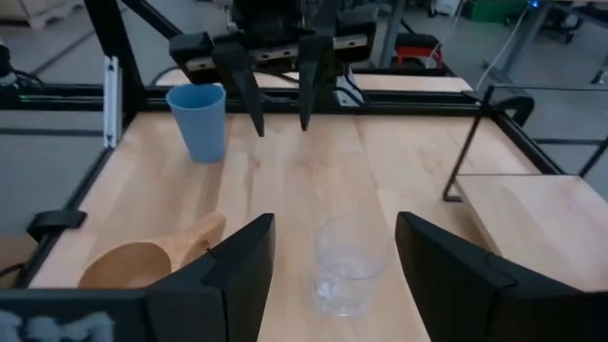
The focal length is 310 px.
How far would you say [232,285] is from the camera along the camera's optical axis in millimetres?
62

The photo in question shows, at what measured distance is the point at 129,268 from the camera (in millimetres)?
312

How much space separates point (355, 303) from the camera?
1.029ft

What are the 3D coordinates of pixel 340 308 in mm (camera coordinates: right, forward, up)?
(37, 318, -142)

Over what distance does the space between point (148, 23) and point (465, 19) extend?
459.2cm

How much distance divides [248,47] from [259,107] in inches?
2.36

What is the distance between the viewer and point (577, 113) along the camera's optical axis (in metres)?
2.449

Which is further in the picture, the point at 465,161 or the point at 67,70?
the point at 67,70

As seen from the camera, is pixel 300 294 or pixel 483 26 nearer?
pixel 300 294

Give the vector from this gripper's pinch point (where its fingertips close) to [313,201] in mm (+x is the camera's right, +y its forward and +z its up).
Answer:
(1, 332, -24)

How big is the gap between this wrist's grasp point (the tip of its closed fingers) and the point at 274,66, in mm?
223

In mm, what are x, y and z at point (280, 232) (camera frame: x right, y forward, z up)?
(-32, 400, -78)

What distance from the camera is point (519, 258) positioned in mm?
335

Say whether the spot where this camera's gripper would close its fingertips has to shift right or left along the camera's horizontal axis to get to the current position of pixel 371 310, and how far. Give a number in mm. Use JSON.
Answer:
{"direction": "right", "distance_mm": 62}

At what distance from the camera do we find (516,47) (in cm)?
266.6

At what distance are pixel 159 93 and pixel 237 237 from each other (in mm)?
620

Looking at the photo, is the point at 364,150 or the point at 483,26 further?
the point at 483,26

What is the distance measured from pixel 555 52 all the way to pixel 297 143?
4.148 metres

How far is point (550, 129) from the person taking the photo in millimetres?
2252

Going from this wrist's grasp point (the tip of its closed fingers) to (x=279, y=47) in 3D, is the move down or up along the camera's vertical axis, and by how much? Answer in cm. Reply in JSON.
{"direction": "up", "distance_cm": 13.2}

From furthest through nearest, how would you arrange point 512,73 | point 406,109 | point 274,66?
point 512,73 → point 406,109 → point 274,66

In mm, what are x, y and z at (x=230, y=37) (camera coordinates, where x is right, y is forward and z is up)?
(-67, 273, 120)

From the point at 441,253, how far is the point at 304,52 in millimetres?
223

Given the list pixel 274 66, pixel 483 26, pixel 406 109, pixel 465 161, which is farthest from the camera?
pixel 483 26

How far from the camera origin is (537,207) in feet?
1.295

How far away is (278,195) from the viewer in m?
0.448

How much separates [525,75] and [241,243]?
11.911 ft
